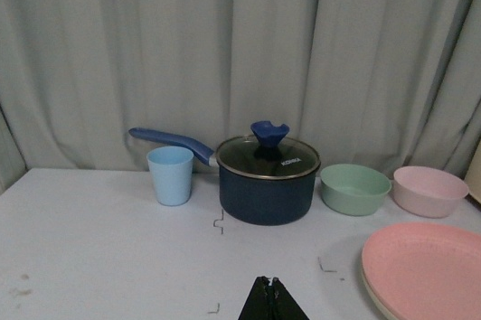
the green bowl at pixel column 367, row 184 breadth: 4.5 inches
